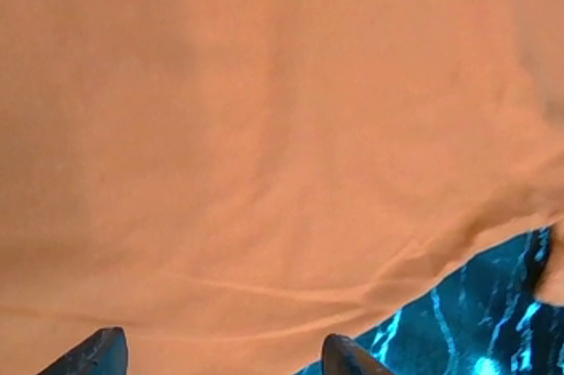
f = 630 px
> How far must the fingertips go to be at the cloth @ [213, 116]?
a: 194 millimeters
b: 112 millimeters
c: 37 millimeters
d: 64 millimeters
b
